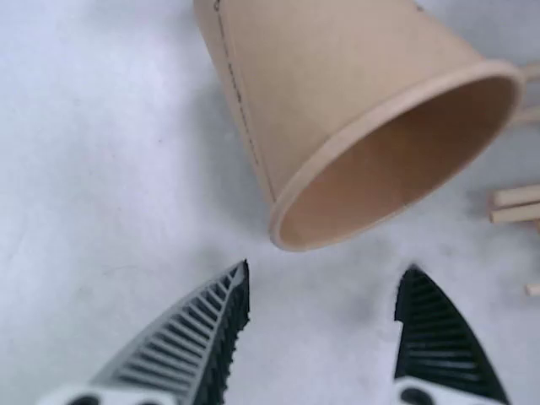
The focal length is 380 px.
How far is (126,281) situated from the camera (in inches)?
6.40

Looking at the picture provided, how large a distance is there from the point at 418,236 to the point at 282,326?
0.06 m

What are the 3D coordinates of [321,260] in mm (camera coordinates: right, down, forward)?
(24, 25, 153)

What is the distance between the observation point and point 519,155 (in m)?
0.15

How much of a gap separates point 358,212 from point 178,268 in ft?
0.25

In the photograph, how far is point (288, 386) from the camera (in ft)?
0.49

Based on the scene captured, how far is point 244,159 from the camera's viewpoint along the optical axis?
160 millimetres

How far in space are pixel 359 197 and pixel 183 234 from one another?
73 mm

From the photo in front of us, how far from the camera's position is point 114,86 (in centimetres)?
17.0

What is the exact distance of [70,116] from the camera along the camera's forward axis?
172mm

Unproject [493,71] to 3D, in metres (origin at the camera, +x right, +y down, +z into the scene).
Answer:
(0.048, -0.026, 0.079)

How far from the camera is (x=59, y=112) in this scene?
0.566 ft

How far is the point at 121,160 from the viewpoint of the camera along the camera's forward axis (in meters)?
0.17

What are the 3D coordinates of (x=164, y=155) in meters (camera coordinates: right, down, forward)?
(-0.041, -0.018, 0.164)

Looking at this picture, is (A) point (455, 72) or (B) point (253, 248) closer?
(A) point (455, 72)

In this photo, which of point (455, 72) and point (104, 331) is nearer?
point (455, 72)

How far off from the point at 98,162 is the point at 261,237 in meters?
0.08

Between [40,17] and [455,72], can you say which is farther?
[40,17]

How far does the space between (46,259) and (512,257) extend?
18.9 cm

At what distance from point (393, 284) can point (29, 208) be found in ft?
0.52

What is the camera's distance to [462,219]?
14.8cm
